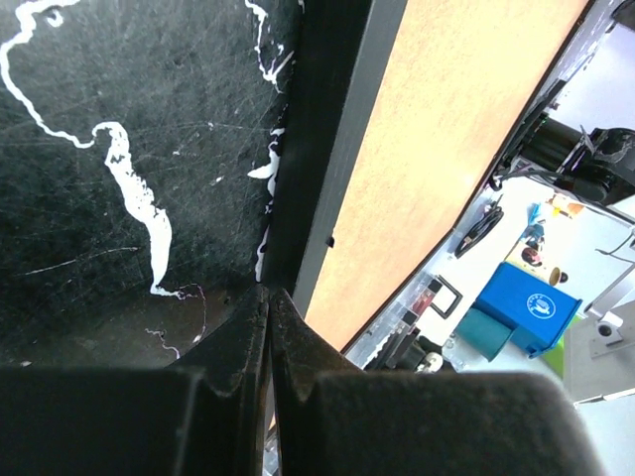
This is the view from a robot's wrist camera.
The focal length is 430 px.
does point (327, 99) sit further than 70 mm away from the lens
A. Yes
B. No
A. Yes

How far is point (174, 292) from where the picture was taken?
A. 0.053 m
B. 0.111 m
B. 0.111 m

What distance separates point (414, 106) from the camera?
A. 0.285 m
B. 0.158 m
B. 0.158 m

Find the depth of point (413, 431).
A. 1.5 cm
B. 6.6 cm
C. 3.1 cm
C. 3.1 cm

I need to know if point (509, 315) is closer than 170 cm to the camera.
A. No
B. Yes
A. No

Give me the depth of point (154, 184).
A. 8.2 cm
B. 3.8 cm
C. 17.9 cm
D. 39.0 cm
A. 8.2 cm

